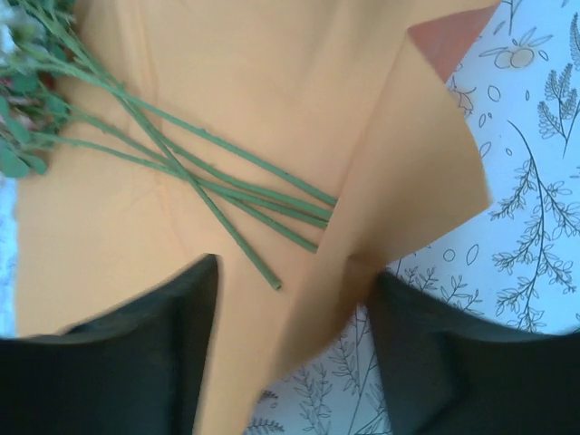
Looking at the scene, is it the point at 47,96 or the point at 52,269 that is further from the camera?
the point at 47,96

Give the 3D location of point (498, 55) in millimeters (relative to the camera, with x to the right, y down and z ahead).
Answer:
(115, -88, 190)

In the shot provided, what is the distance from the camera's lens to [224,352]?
0.844 feet

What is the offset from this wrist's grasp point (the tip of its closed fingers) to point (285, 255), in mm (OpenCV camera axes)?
(-2, 6, 92)

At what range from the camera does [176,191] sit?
30.9 cm

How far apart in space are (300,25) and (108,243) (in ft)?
0.877

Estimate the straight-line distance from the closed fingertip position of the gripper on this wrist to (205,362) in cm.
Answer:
5.0

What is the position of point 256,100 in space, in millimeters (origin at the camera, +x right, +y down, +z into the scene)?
(-23, -92, 275)

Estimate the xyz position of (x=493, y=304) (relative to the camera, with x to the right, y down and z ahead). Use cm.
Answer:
(10.3, 4.3, 17.6)

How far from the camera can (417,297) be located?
9.6 cm

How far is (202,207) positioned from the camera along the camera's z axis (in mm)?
290

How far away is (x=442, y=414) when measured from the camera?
2.83 inches

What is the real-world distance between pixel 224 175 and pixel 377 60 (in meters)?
0.137

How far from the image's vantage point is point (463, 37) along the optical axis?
0.197 meters

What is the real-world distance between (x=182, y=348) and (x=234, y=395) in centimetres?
17.1

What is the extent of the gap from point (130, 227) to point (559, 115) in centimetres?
33.0

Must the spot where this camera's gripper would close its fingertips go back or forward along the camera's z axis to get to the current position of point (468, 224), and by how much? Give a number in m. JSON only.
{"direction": "forward", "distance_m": 0.037}

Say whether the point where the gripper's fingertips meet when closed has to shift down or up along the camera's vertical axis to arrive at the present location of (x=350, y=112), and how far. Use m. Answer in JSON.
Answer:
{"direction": "up", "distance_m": 0.088}

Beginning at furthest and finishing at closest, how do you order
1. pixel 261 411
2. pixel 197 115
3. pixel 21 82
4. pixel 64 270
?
1. pixel 21 82
2. pixel 64 270
3. pixel 197 115
4. pixel 261 411

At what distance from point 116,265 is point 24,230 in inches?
8.22

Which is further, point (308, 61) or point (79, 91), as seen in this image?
point (79, 91)

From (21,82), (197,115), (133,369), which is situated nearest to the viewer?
(133,369)

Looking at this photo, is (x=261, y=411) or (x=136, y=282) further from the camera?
(x=136, y=282)

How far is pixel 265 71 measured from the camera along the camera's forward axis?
0.904ft

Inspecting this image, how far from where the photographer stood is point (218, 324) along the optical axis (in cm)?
26.4

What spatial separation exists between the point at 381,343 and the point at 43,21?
47.9 cm

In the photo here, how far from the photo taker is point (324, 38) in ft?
0.823
